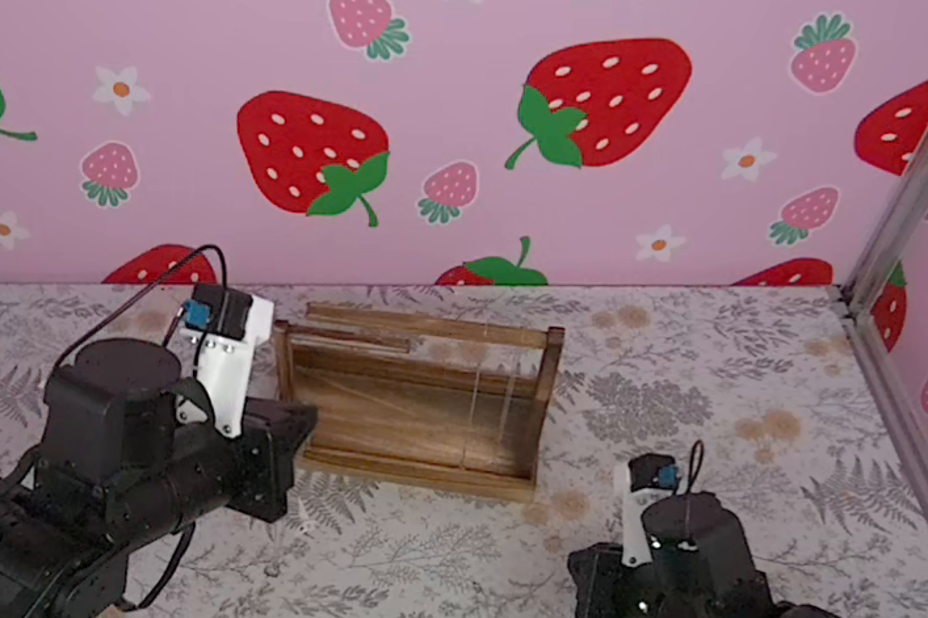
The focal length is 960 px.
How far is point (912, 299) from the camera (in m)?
1.18
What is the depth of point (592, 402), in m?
1.14
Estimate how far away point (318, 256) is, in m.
1.23
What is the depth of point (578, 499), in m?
1.04
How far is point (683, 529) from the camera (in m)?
0.67
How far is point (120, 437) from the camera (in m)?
0.51
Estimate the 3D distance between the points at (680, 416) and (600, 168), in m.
0.30
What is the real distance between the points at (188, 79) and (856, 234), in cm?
84.7
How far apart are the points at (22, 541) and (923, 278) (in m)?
1.14
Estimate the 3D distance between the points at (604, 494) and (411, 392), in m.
0.25
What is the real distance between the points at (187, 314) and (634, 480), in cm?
41.7
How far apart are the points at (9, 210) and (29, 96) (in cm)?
17.0
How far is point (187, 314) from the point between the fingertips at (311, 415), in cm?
15.3
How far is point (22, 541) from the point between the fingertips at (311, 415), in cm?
25.8
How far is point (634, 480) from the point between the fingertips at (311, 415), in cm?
28.8
